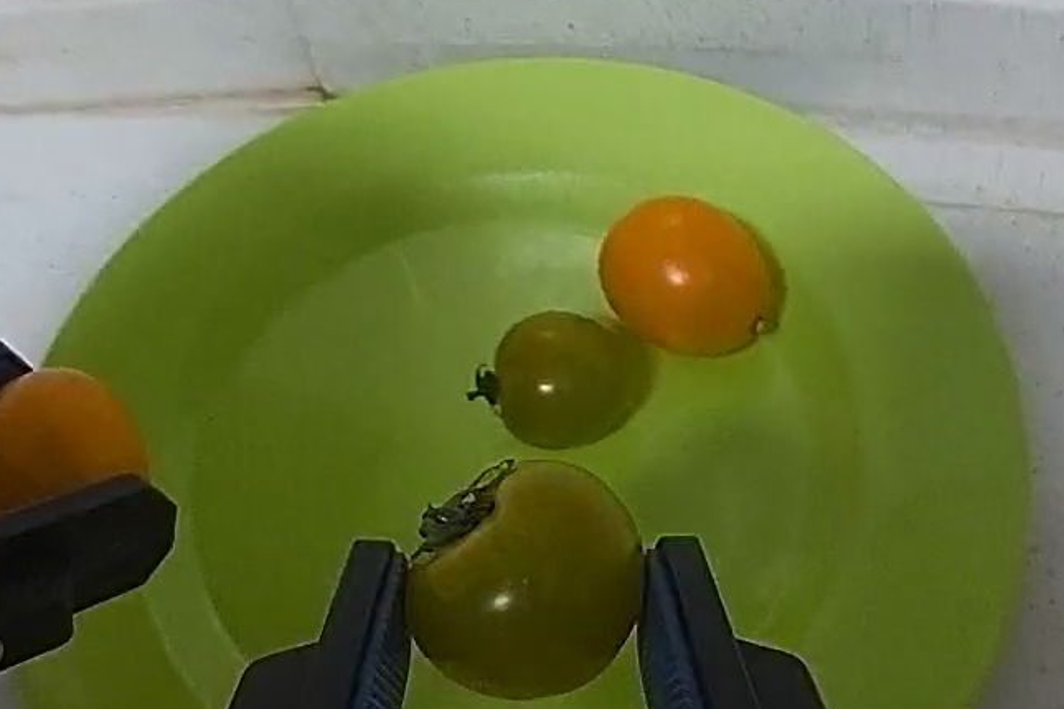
width (the small orange tomato at x=683, y=271):
3.6 centimetres
width across the small green tomato at x=563, y=375:
3.0 centimetres
sensor-to-small orange tomato at x=683, y=271 distance:
19.3 centimetres
distance the small green tomato at x=563, y=375 to the lime green plate at x=904, y=381:
6.6 centimetres
camera-to-lime green plate distance:
18.5 centimetres
